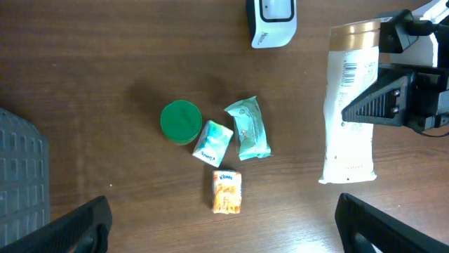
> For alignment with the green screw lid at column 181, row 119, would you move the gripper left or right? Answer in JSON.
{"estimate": "left"}
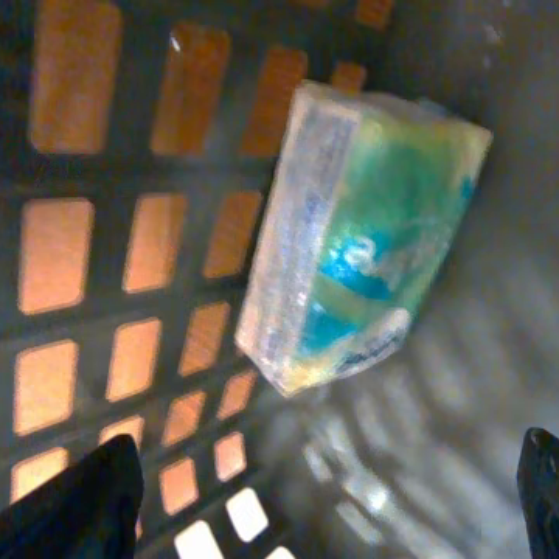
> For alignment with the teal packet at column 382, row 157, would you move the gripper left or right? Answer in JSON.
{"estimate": "right"}
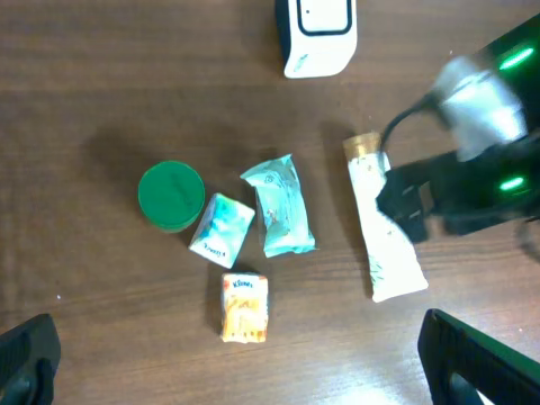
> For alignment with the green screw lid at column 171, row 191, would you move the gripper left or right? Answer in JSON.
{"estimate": "left"}
